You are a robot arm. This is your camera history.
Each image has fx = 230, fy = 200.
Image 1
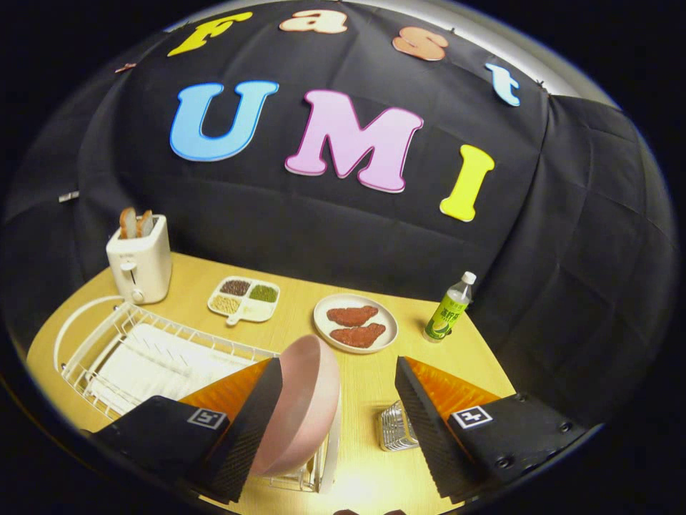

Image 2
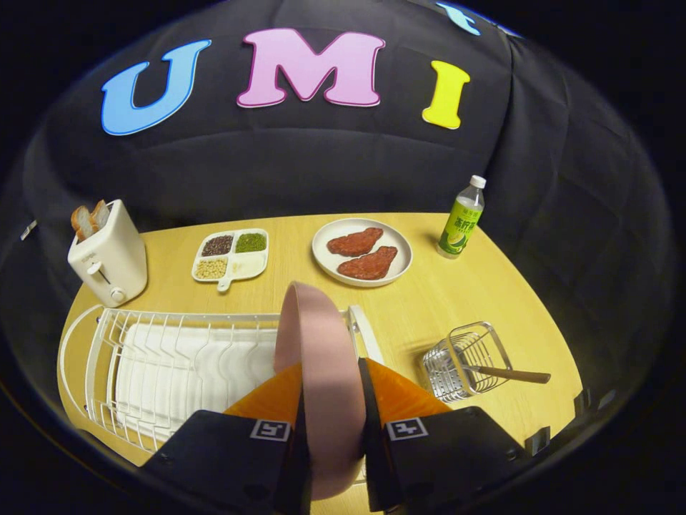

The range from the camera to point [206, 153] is 41 centimetres.
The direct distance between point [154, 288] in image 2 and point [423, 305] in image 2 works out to 51 centimetres.
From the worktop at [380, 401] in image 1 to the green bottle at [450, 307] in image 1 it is 27 centimetres.
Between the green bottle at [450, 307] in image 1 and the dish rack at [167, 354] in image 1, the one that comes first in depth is the dish rack.
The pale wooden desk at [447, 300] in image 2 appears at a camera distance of 39 centimetres.
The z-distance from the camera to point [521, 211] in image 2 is 72 centimetres.
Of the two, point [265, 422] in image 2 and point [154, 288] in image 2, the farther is point [154, 288] in image 2.
